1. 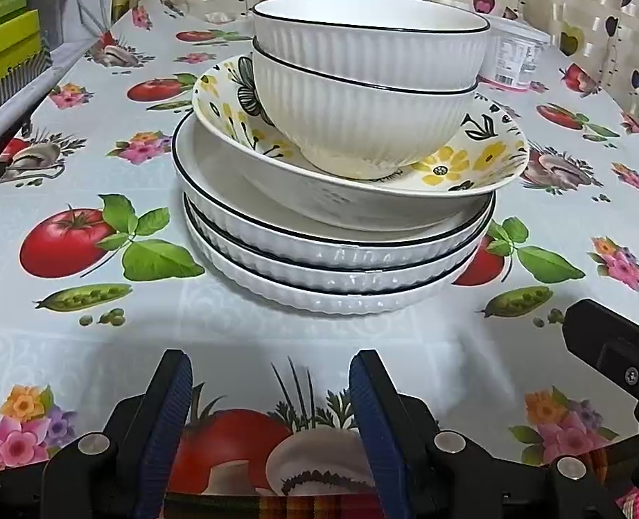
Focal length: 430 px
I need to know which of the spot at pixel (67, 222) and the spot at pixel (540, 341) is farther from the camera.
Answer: the spot at pixel (67, 222)
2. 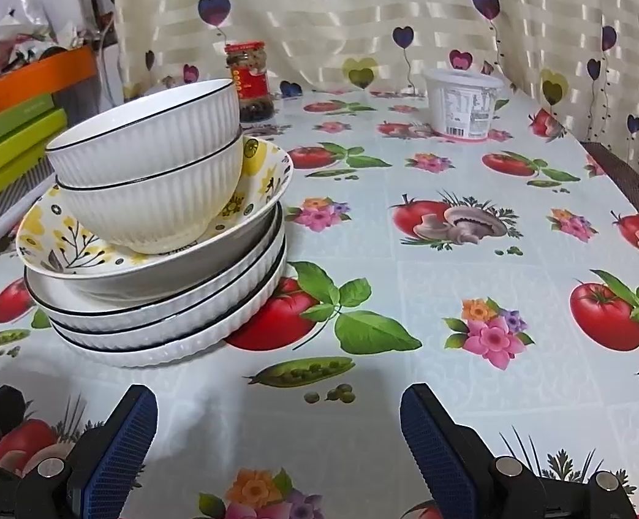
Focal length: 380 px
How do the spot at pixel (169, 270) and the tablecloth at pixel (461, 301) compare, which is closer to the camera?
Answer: the spot at pixel (169, 270)
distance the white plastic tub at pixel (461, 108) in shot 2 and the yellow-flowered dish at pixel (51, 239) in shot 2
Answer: 0.476 m
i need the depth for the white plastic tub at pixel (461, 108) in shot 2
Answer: 0.447 m
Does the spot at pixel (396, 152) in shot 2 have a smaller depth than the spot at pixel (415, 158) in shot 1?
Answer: no
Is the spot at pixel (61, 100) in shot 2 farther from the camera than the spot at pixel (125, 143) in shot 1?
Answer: yes
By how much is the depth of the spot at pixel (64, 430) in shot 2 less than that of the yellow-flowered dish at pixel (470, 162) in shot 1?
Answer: 0.066 m
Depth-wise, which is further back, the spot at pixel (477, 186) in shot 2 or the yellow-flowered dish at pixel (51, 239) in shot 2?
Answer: the spot at pixel (477, 186) in shot 2
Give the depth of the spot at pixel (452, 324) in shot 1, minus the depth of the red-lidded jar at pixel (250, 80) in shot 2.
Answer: -0.334 m
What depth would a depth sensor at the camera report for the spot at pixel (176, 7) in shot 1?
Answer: 0.638 m
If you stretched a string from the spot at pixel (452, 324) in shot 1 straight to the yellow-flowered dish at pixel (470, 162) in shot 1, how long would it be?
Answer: 0.091 m
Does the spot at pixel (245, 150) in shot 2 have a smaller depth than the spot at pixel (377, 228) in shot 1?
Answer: no
